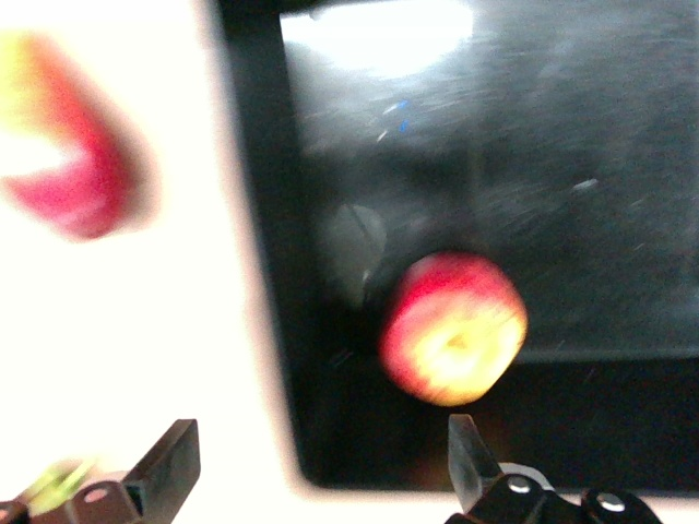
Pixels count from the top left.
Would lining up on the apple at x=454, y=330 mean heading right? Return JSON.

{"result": true}

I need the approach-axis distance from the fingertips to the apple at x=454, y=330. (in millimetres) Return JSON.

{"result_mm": 41}

